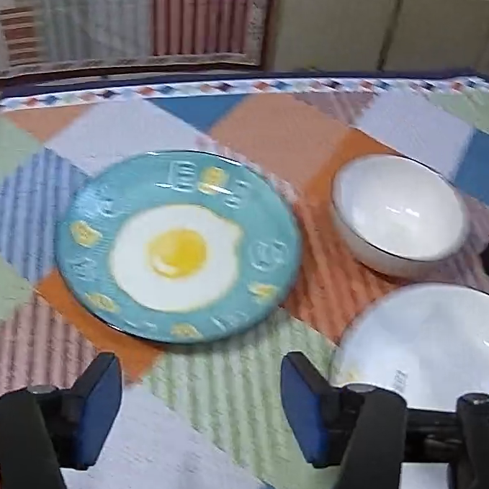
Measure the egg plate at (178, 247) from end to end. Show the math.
Actual size ≈ 19.9 cm
Edges: (57, 247), (300, 247)
Size in pixels = 300 - 57 = 243 px
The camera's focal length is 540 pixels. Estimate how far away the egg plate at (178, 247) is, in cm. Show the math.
Depth = focal length · actual size / size in pixels = 540 · 19.9 / 243 = 44.2 cm
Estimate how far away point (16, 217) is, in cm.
48.7
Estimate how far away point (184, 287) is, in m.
0.437
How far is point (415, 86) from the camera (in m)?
0.636
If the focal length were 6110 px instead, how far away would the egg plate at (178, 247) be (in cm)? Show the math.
Depth = focal length · actual size / size in pixels = 6110 · 19.9 / 243 = 500.4 cm
